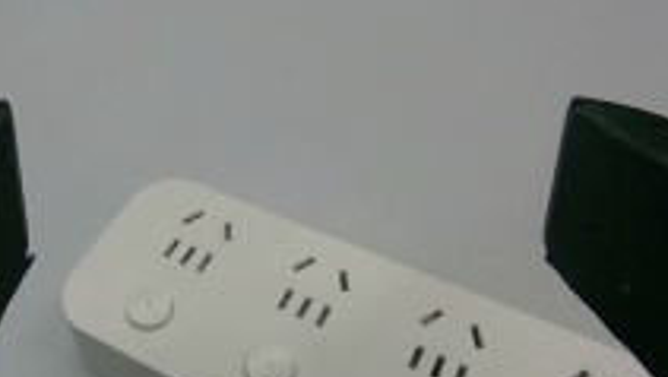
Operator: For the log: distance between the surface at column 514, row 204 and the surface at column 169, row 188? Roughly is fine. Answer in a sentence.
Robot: That's roughly 136 millimeters.
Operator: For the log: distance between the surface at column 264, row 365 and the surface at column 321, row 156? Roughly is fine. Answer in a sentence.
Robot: That's roughly 117 millimeters.
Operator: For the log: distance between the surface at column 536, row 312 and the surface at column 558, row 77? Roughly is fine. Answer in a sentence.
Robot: That's roughly 130 millimeters.
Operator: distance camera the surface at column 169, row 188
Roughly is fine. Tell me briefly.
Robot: Estimated at 242 millimeters.
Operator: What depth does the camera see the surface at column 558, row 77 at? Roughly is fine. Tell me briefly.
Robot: Looks like 335 millimeters.
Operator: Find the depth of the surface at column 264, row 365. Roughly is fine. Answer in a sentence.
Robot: I'd say 199 millimeters.
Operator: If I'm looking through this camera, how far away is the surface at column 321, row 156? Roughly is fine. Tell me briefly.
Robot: 296 millimeters.
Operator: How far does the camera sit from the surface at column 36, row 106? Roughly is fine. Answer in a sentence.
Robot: It's roughly 309 millimeters from the lens.
